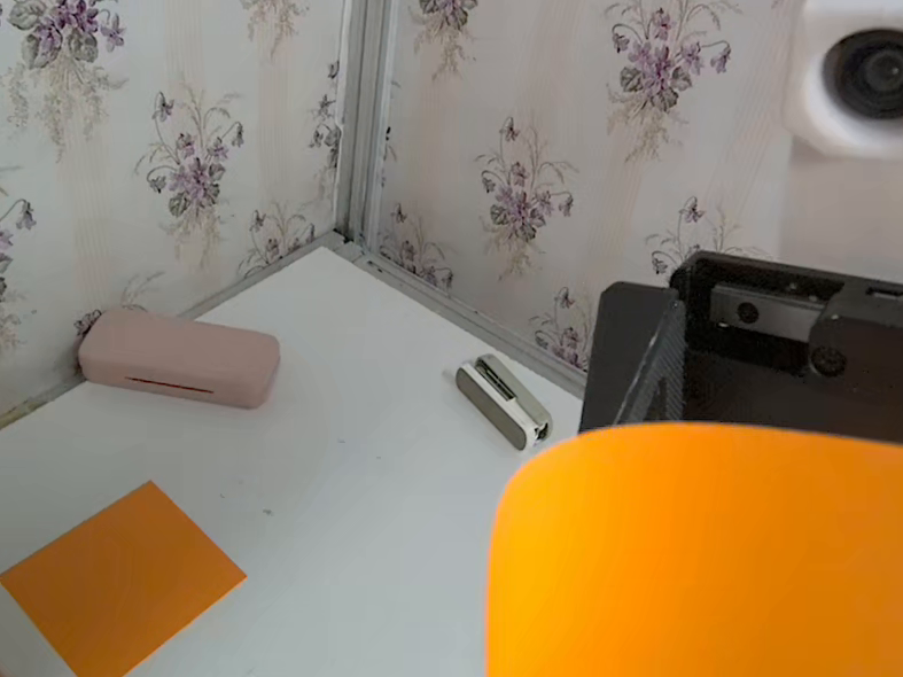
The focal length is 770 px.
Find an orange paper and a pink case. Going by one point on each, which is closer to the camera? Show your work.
Orange paper: at (119, 584), depth: about 55.1 cm
Pink case: at (188, 359), depth: about 69.1 cm
Comparison: 55.1 < 69.1
Closer: orange paper
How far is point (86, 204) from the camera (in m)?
0.67
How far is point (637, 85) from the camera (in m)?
0.74
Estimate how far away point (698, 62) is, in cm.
70.2
